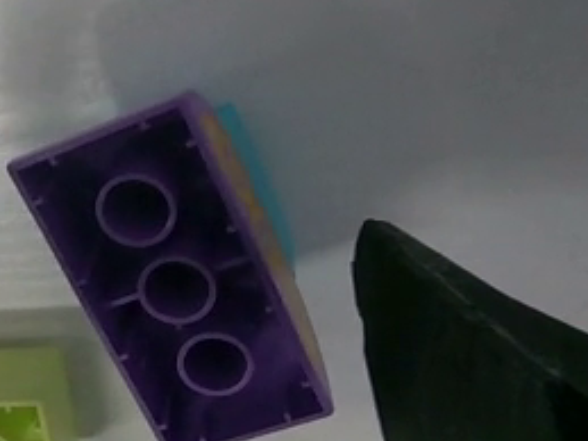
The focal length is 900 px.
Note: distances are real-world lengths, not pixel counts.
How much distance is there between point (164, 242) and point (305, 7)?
5.4 centimetres

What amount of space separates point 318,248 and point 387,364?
5.9 centimetres

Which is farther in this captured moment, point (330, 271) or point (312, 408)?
point (330, 271)

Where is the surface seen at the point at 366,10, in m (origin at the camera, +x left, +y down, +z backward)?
(-0.013, -0.040, -0.169)

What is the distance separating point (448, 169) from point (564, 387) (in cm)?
10.2

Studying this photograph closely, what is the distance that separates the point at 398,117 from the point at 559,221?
4.0cm

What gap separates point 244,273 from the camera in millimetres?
151

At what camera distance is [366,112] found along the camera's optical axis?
179 millimetres

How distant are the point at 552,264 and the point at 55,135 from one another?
0.106 meters

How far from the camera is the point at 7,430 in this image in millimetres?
188

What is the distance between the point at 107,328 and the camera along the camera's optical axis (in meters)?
0.150

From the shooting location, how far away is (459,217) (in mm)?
191

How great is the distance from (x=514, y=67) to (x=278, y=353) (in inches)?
2.80

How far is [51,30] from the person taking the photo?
16.8cm

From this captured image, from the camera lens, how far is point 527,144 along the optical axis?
7.23 inches

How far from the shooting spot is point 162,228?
142 millimetres

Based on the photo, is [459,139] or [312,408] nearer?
[312,408]

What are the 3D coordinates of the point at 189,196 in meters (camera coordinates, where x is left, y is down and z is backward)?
(0.017, -0.004, -0.145)

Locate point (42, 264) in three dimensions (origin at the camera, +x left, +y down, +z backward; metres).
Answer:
(0.055, 0.010, -0.192)

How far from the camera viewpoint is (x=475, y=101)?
0.587ft
